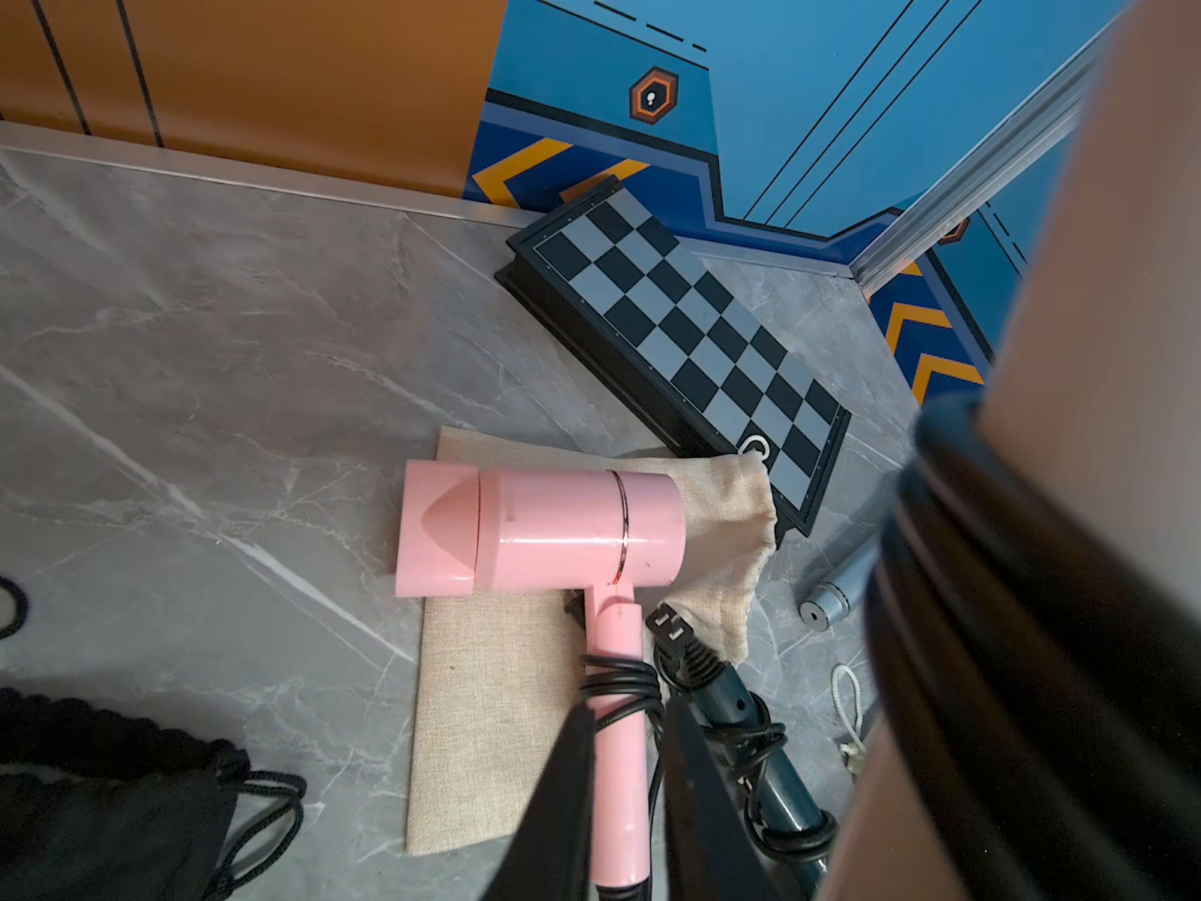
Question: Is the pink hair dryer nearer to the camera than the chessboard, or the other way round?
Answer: pink hair dryer

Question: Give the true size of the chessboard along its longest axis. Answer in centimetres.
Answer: 31.6

